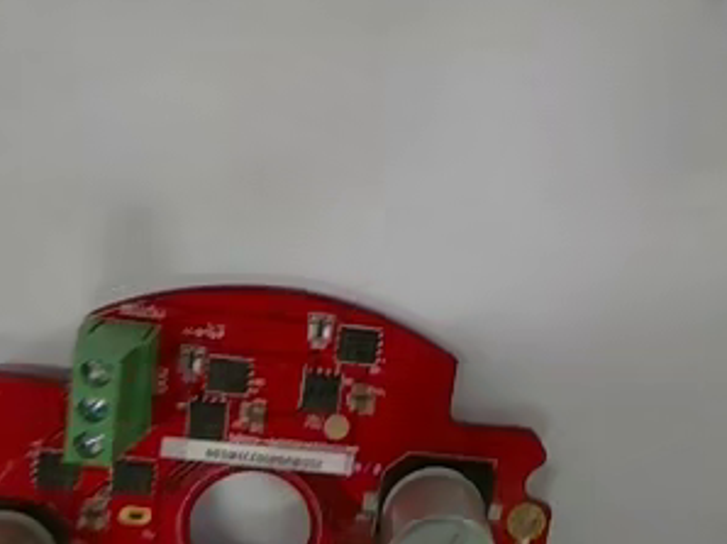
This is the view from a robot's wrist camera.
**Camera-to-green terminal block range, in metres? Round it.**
0.12m.

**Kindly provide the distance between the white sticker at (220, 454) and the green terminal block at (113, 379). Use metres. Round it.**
0.02m.

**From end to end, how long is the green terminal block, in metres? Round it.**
0.02m.

